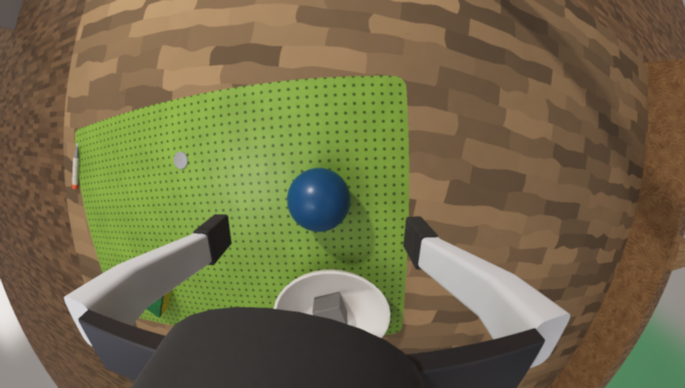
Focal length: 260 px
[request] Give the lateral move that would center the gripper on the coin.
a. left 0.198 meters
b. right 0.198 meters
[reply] a.
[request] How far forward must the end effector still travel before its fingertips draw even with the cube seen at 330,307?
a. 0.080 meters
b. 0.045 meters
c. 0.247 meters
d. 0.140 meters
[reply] d.
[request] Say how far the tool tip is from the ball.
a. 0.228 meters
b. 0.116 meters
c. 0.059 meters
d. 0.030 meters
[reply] b.
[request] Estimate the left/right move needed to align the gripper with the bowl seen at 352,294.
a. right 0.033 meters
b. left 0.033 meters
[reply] a.
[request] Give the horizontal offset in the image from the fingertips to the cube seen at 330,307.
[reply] right 0.003 meters
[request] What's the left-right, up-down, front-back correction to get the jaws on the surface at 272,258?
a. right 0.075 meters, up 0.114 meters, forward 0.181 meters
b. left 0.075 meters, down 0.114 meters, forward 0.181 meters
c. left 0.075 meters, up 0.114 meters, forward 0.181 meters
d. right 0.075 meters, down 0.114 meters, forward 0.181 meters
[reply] b.
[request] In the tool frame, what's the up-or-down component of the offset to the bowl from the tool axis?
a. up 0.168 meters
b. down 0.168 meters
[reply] b.
